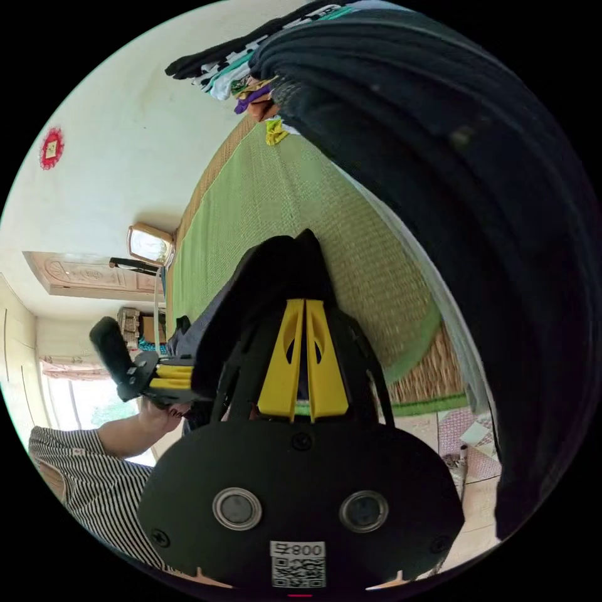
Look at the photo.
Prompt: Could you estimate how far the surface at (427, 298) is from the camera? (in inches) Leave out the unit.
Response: 5.3

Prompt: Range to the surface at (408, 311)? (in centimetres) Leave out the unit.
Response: 14.3

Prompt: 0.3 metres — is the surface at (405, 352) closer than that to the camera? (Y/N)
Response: Y

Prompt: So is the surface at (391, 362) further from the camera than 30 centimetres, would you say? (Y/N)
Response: N

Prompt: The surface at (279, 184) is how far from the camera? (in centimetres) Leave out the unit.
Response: 28.4

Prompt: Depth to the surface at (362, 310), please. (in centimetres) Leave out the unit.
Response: 17.3

